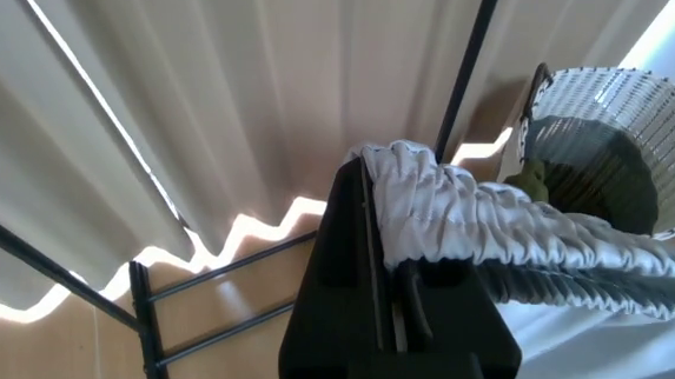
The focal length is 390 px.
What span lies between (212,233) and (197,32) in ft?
1.81

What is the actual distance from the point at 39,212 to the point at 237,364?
52.8 centimetres

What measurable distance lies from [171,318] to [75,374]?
229 millimetres

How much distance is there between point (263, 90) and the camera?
74.8 centimetres

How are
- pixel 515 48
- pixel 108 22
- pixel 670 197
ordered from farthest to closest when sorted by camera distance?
pixel 515 48 > pixel 670 197 > pixel 108 22

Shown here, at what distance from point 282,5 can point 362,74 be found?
0.801 feet

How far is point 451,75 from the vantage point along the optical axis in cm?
90.2

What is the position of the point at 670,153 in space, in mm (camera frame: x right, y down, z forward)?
(698, -75, 785)

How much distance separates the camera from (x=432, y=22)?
77.1 cm

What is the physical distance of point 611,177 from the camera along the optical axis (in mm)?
962

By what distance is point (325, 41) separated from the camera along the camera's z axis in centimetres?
69.6

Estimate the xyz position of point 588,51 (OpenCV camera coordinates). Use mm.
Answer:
(698, -385, 1047)

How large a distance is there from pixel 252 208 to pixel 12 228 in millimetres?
486

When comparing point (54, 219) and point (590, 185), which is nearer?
point (54, 219)

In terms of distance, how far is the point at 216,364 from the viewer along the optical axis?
3.023ft

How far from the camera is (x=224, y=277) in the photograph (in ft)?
3.41

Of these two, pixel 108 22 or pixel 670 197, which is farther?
pixel 670 197

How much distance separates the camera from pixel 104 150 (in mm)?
694

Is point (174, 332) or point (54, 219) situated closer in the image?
point (54, 219)

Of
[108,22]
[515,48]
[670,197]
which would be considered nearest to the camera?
[108,22]

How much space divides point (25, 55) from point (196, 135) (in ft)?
0.96

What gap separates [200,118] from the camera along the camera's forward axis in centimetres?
74.5

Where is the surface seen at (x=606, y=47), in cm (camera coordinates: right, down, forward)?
(76.2, -40.3, 106.6)
